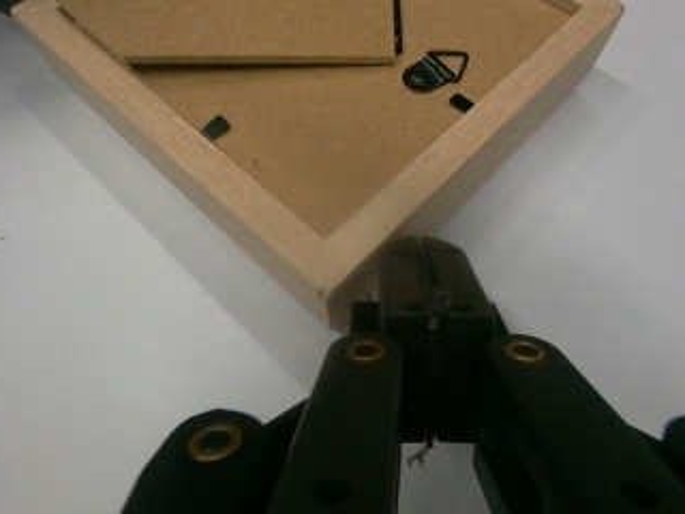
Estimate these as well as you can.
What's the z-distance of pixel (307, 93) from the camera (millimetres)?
Depth: 119 millimetres.
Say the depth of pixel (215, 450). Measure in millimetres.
56 millimetres from the camera.
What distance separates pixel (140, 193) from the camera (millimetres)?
139 millimetres, roughly.
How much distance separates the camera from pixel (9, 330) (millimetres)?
Estimated at 121 millimetres.
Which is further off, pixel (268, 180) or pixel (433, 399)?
Looks like pixel (268, 180).
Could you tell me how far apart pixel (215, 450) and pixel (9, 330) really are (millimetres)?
Best guess: 94 millimetres.
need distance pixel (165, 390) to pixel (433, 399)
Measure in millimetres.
~69 millimetres
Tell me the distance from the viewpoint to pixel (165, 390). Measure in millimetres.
Depth: 113 millimetres.
